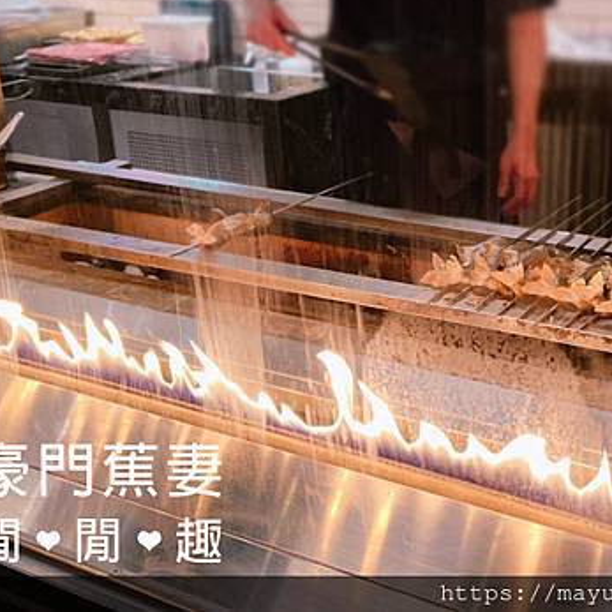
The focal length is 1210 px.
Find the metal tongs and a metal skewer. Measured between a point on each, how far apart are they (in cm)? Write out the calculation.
Metal tongs: pixel (376, 67), depth: about 188.4 cm
Metal skewer: pixel (290, 207), depth: about 196.3 cm
Gap across the image: about 25.9 cm
Depth gap = 196.3 - 188.4 = 7.9 cm
Distance = sqrt(gap across the image^2 + depth gap^2) = sqrt(25.9^2 + 7.9^2) = 27.1 cm
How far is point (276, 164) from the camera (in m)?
1.971
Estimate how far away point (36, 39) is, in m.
2.070
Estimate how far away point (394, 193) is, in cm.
200.1
